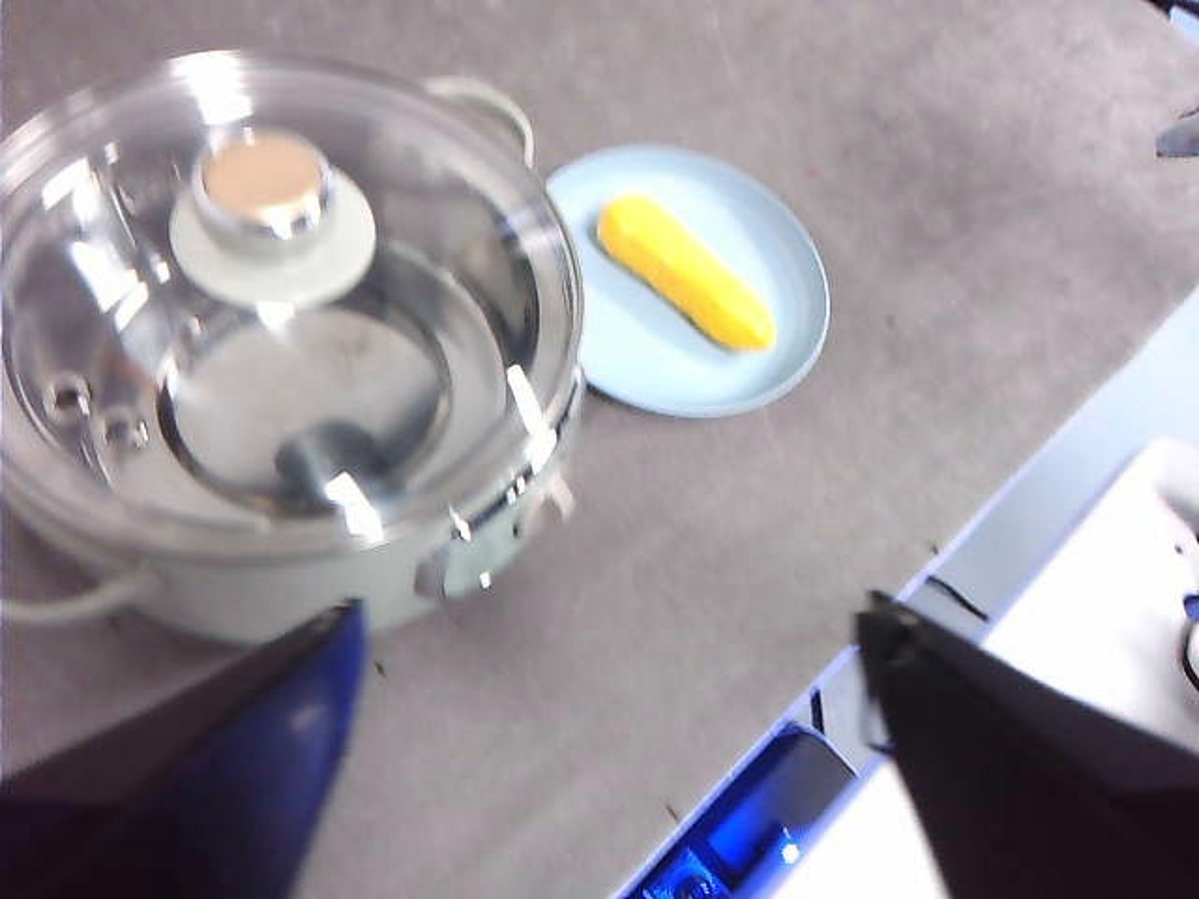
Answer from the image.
The physical width of the yellow corn comes out to 4.0 cm.
The real-world length of the yellow corn comes to approximately 13.3 cm.
From the viewpoint of this photo, the yellow corn is 51.7 cm away.
In this photo, of the sage-green steamer and the light-blue plate, the more distant one is the light-blue plate.
